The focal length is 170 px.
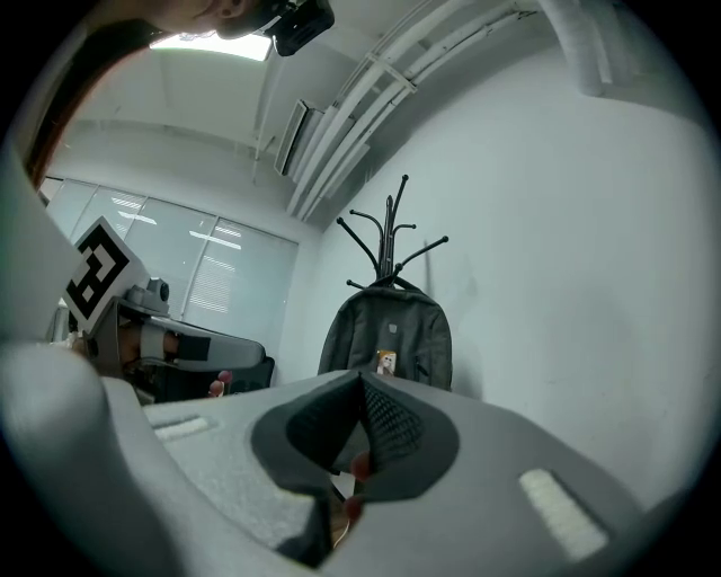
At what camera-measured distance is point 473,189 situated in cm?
59.7

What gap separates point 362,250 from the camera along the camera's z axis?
1.257 meters

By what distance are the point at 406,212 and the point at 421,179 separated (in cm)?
23.2

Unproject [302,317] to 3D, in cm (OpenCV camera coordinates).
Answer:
(-71.8, 34.4, 196.4)

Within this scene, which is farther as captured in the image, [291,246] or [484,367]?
[291,246]

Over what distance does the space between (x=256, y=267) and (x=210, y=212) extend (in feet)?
3.116

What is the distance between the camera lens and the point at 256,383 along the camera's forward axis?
135.3cm

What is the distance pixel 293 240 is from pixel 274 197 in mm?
721

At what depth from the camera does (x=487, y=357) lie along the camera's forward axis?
428 mm

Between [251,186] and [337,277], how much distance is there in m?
1.917

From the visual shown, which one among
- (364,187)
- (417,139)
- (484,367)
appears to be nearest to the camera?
(484,367)

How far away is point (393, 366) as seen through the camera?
35.3cm

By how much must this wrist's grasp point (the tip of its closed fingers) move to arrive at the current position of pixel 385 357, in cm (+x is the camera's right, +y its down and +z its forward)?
(5.9, 10.1, 25.5)

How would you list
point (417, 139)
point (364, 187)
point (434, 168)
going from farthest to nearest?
point (364, 187) > point (417, 139) > point (434, 168)

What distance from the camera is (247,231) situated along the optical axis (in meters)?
1.837

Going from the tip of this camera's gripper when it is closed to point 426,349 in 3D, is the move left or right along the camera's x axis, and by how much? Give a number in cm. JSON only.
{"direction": "right", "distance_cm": 16.1}

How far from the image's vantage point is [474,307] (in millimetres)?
509

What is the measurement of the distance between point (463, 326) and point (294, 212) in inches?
94.64

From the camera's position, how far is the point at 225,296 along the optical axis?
1.566 meters

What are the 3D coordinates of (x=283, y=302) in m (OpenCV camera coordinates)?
(-0.942, 0.167, 1.918)

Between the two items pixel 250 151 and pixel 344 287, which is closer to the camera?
pixel 344 287

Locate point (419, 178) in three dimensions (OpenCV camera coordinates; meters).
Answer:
(0.352, -0.678, 0.913)

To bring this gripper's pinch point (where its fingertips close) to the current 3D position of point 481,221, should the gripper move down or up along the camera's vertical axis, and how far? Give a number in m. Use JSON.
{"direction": "up", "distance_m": 0.310}

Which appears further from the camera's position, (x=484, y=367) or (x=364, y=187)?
(x=364, y=187)

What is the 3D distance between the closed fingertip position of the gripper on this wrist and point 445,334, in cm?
33.4

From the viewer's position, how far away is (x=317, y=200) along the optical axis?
6.309 feet

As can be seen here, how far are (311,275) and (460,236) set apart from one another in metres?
1.875
